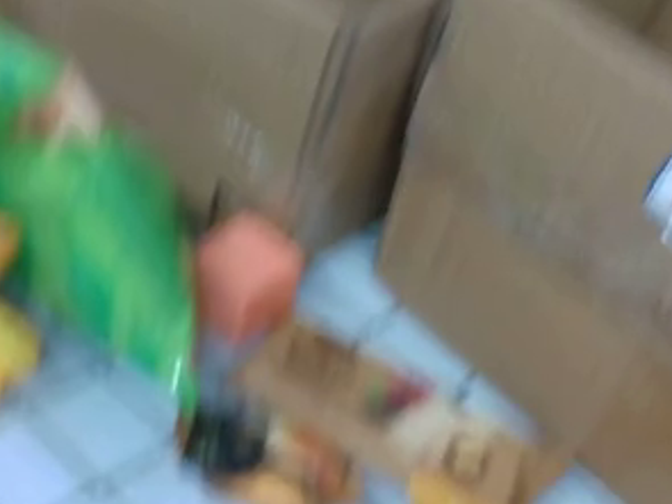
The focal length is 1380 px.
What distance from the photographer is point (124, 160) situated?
498 mm

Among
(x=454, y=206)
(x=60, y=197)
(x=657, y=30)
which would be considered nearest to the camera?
(x=60, y=197)

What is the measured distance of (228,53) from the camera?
1.821 feet

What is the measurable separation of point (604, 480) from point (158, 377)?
0.618 ft

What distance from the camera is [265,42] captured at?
1.776 feet

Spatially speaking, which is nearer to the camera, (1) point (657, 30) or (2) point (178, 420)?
(2) point (178, 420)

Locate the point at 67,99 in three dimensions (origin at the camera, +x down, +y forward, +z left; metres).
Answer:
(-0.054, 0.479, 0.094)

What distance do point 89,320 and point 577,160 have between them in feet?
0.625

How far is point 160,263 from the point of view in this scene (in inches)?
19.93

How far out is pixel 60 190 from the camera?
0.489 m

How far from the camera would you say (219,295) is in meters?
0.567

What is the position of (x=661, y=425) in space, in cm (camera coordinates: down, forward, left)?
(6.5, 53.2, -12.2)

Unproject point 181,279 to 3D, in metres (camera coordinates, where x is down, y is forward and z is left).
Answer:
(0.010, 0.514, 0.058)

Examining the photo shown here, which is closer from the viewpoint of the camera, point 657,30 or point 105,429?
point 105,429

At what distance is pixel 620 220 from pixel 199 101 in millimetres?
184

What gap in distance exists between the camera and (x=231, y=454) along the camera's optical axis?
511mm

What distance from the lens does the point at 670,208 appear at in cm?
48.3

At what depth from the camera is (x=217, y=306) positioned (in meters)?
0.571

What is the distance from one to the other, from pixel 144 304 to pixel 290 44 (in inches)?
4.59

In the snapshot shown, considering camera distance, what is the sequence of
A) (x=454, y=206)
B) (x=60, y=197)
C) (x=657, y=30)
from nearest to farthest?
(x=60, y=197) → (x=454, y=206) → (x=657, y=30)

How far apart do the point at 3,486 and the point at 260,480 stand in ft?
0.311

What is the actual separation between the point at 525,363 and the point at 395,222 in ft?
0.270

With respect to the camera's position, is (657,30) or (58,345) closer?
(58,345)
